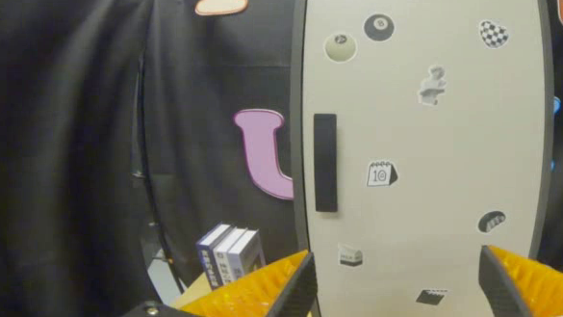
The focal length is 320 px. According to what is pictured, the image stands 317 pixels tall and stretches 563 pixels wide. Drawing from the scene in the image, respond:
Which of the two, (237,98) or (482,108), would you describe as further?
(237,98)

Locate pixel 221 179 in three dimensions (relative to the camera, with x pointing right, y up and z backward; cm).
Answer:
(-18.4, -7.4, -95.2)

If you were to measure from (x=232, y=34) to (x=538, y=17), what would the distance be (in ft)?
2.660

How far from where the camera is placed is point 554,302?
7.1cm

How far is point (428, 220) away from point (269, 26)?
75.5 cm

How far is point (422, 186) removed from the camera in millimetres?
369

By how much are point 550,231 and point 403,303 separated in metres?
0.847

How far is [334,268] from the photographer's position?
16.90 inches

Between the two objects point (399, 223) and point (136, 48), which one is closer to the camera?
point (399, 223)

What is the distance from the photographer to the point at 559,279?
81 millimetres

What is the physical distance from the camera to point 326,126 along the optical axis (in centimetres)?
38.3

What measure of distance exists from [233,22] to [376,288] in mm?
872

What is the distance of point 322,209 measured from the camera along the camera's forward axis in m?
0.407

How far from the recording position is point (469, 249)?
0.367 meters

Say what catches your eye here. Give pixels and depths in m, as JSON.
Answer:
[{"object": "closed cabinet door", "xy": [425, 128], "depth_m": 0.353}]

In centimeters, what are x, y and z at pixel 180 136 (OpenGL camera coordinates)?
(-32.0, 6.9, -95.3)

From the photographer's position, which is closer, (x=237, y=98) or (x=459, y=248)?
(x=459, y=248)

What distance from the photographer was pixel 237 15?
2.866ft
